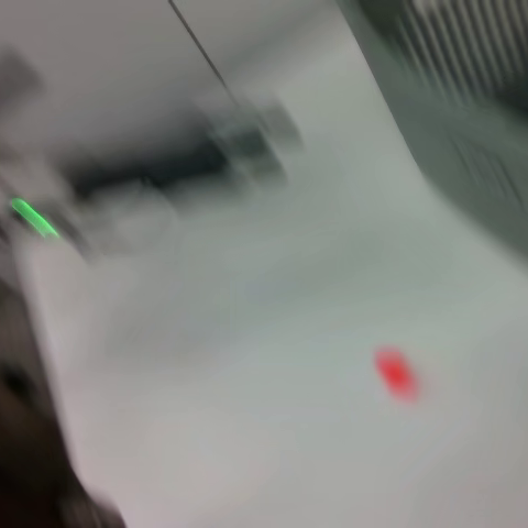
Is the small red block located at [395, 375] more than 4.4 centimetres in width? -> No.
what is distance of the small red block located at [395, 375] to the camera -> 41 centimetres.
